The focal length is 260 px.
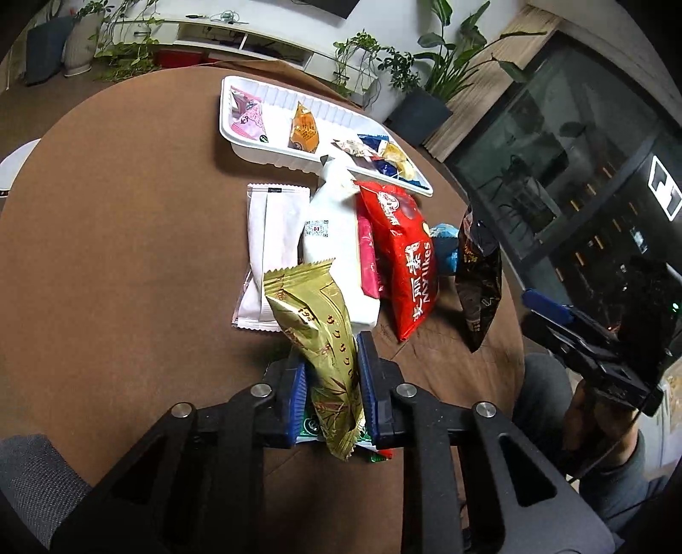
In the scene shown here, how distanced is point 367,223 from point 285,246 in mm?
63

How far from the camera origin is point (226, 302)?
6.07 inches

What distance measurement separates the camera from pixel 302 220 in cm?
18.4

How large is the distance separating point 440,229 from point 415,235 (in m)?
0.062

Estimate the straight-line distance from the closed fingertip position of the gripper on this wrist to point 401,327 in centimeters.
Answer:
8.2

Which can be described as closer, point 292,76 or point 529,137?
point 292,76

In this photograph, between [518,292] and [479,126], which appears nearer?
[518,292]

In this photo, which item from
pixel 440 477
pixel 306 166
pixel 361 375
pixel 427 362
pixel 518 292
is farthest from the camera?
pixel 518 292

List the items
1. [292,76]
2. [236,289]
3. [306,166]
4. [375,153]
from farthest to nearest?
[292,76] > [375,153] > [306,166] > [236,289]

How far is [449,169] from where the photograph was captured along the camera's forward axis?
2489 millimetres

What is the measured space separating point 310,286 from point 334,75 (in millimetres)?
2021

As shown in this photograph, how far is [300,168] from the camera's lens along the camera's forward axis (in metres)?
0.255

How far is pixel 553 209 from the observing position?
212.8 cm

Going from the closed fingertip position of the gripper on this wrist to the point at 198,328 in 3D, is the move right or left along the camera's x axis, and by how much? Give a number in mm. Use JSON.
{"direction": "left", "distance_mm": 79}

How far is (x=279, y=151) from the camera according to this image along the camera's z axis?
22.6 centimetres

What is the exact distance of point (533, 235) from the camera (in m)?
2.256

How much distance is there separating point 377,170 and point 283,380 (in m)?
0.307

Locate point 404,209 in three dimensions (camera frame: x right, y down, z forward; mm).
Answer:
(57, -51, 205)

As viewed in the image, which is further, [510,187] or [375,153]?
[510,187]

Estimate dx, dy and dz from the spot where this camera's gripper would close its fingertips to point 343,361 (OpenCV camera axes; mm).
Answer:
(4, 1, -30)

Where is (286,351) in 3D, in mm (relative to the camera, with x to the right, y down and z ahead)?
(-30, 50, 156)

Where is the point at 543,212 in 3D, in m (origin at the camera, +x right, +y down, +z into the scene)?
(2.333, -0.667, 2.194)

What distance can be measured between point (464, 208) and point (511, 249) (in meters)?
2.219

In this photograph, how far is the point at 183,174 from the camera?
0.621ft

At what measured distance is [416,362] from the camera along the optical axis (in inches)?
7.93

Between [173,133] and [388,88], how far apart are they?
209.7 cm

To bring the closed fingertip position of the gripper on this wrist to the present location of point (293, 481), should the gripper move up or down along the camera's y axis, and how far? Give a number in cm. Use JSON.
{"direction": "down", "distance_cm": 8.3}
